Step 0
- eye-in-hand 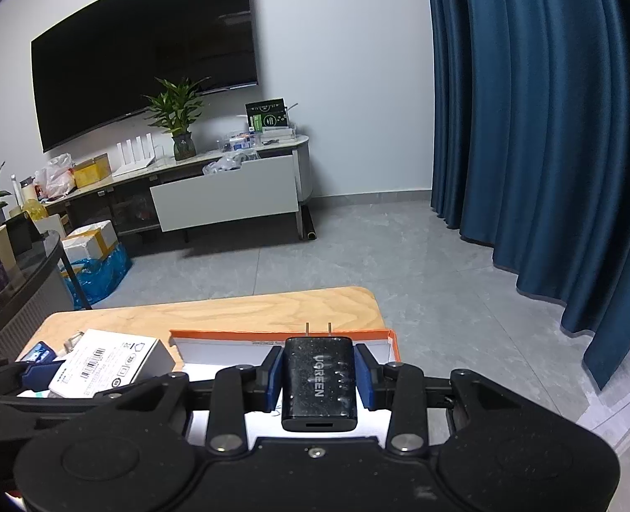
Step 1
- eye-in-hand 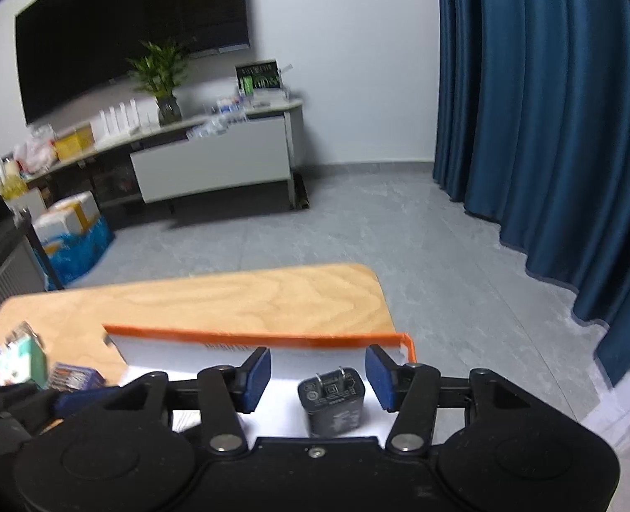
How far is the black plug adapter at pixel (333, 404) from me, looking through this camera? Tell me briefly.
Close to 146 mm.
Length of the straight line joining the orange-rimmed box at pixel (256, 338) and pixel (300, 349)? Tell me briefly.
Approximately 28 mm.
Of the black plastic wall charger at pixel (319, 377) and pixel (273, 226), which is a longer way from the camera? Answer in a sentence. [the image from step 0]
Pixel (273, 226) sits farther back.
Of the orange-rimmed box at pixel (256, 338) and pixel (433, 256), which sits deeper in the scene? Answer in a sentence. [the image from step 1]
Pixel (433, 256) is further away.
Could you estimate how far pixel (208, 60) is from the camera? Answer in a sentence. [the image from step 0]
It's 1231 mm away.
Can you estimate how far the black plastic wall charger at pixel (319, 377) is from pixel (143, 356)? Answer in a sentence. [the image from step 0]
It's about 101 mm.
